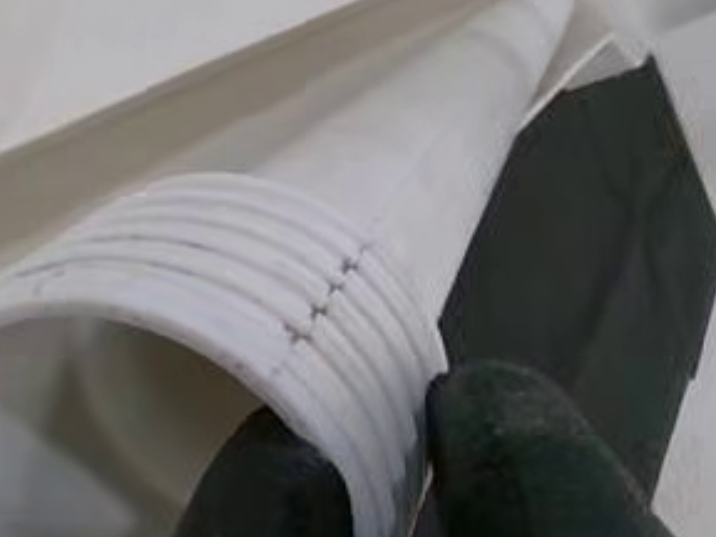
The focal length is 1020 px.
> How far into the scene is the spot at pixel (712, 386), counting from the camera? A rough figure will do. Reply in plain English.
From the lens, the spot at pixel (712, 386) is about 83 cm away.
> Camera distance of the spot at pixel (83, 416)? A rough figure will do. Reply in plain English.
As far as I can tell, the spot at pixel (83, 416) is 11 cm from the camera.
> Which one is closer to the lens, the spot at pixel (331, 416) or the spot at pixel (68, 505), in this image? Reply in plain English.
Of the spot at pixel (68, 505) and the spot at pixel (331, 416), the one nearer the lens is the spot at pixel (331, 416).
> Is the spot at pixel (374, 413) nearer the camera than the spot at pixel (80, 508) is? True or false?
True.
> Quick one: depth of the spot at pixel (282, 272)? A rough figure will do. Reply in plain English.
As far as I can tell, the spot at pixel (282, 272) is 9 cm from the camera.
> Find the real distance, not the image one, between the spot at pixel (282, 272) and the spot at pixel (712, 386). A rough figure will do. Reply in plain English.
Straight-line distance, the spot at pixel (282, 272) to the spot at pixel (712, 386): 80 cm.
